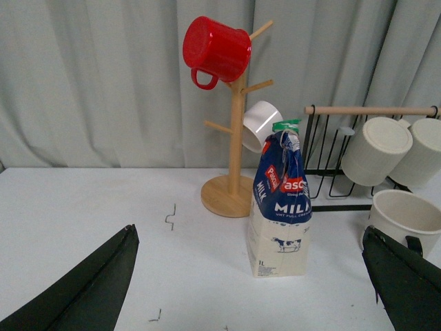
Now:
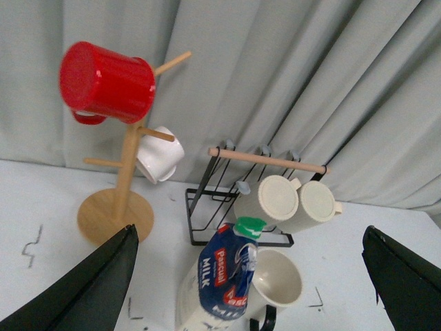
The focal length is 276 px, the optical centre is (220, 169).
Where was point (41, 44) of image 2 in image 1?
[164, 55]
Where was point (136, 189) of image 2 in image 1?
[245, 174]
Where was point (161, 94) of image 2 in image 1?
[253, 72]
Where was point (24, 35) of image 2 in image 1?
[154, 52]
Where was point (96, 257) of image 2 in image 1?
on the gripper
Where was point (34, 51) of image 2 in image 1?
[160, 62]
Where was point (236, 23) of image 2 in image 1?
out of view
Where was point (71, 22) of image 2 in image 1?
[183, 30]
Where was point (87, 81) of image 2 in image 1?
[204, 42]
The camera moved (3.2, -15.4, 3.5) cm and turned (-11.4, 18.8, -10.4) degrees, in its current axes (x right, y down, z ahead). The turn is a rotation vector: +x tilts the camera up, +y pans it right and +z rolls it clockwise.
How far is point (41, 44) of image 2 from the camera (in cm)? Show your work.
In image 1: (164, 55)
Lens distortion: small
With the camera's turn undone = (164, 55) rotated by (11.4, -18.8, 10.4) degrees = (79, -58)
Disparity in y = -58 - 44 = -102 px
Pixels from centre = -58 - 169 = -227 px
Depth = (focal length · move down - pixels from centre · move ahead) / disparity = (276 · (-15.4) - (-227) · 3.5) / (-102) = (-4250.4 - (-794.5)) / (-102) = -3455.9 / (-102) = 33.9 cm
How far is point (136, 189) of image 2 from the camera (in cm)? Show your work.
In image 1: (245, 174)
Lens distortion: small
With the camera's turn undone = (245, 174) rotated by (11.4, -18.8, 10.4) degrees = (157, 114)
Disparity in y = 114 - 189 = -75 px
Pixels from centre = 114 - 169 = -55 px
Depth = (focal length · move down - pixels from centre · move ahead) / disparity = (276 · (-15.4) - (-55) · 3.5) / (-75) = (-4250.4 - (-192.5)) / (-75) = -4057.9 / (-75) = 54.1 cm
